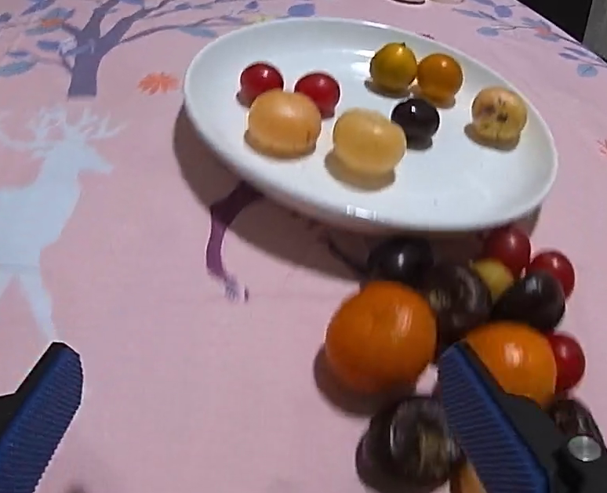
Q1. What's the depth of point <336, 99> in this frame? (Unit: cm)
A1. Roughly 31.8 centimeters.

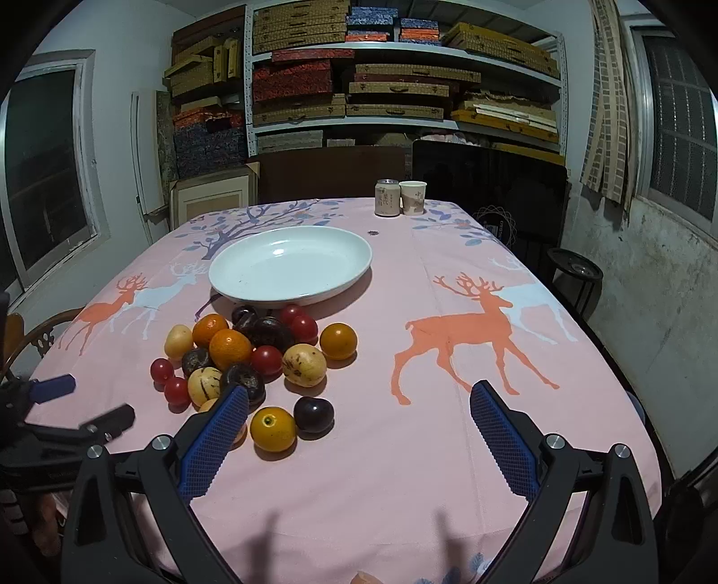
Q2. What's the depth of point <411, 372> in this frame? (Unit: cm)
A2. Roughly 26.5 centimeters.

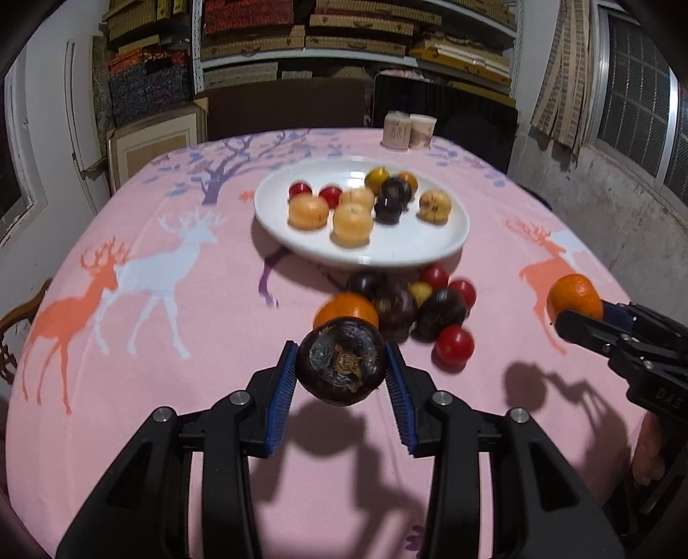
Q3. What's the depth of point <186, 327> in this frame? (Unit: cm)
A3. Roughly 19.3 centimeters.

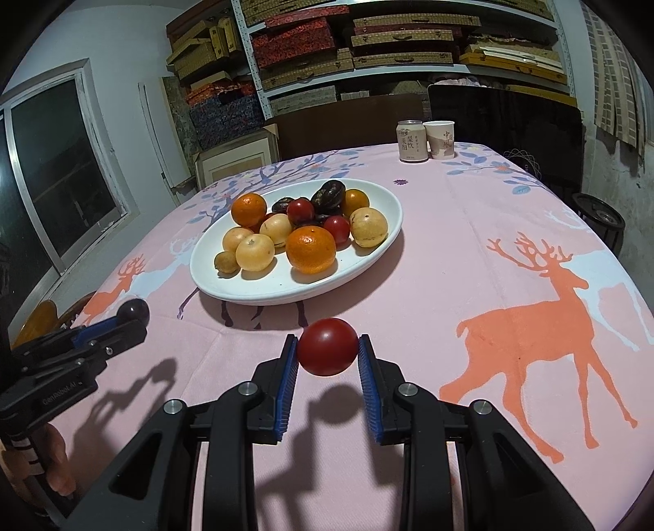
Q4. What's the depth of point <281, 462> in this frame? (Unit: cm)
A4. Roughly 12.3 centimeters.

